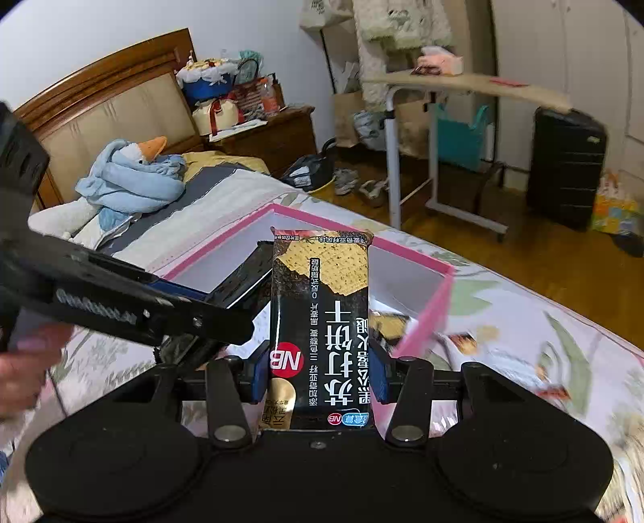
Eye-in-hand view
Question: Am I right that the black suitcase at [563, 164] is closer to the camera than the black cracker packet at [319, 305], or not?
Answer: no

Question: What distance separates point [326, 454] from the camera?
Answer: 5.2 cm

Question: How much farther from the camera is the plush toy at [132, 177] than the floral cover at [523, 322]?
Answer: 41.2 cm

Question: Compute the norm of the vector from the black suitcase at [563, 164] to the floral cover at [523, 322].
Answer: 111.4 cm

